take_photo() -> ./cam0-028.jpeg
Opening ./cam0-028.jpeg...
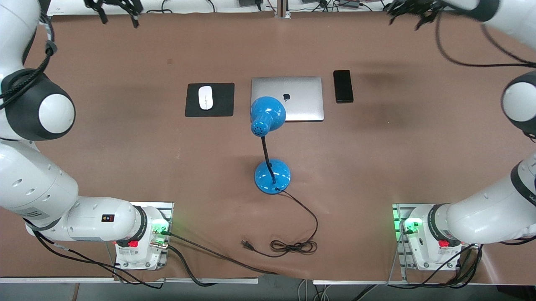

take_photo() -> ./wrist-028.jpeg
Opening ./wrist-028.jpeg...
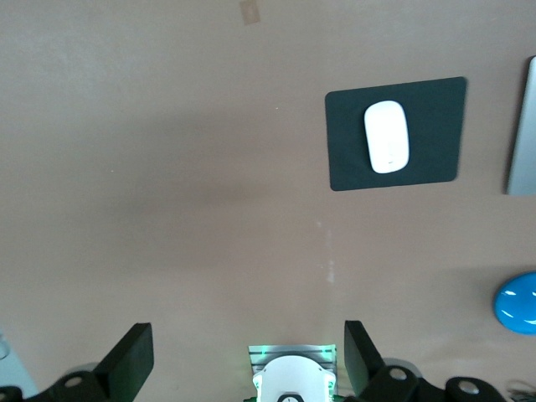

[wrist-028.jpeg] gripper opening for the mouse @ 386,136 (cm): 6.1
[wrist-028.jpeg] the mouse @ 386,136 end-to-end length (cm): 11.0
